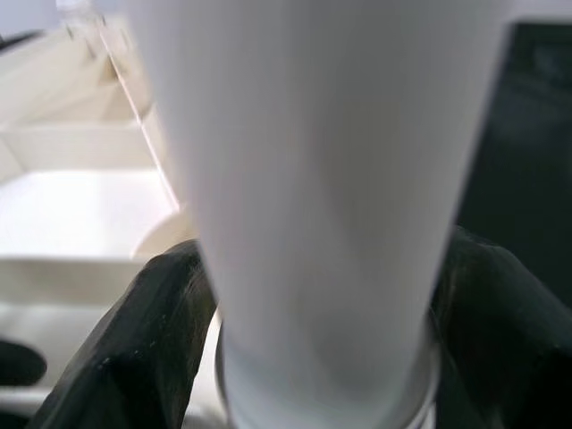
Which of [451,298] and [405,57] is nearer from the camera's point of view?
[405,57]

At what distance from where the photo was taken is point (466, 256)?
0.070 metres

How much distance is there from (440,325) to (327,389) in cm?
2.9

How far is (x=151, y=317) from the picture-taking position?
0.199ft

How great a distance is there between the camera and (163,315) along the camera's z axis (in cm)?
6.2

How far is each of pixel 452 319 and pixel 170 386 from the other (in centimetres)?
5.6

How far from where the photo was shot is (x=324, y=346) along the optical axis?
0.058 metres

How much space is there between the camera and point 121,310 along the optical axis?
0.203ft

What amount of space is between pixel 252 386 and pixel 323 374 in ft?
0.049

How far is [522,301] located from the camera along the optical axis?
0.061 metres

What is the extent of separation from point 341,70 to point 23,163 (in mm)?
287

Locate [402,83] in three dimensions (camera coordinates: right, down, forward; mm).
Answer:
(15, -16, 46)

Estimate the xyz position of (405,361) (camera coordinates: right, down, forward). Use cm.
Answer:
(2.1, 2.7, 6.5)

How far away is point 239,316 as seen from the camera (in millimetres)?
61

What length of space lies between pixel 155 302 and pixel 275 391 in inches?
1.05

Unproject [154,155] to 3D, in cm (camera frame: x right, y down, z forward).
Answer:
(-8.9, -3.6, 24.2)

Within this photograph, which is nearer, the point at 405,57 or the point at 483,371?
the point at 405,57

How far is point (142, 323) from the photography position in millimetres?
59

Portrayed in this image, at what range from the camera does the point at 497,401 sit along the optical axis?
0.066 meters
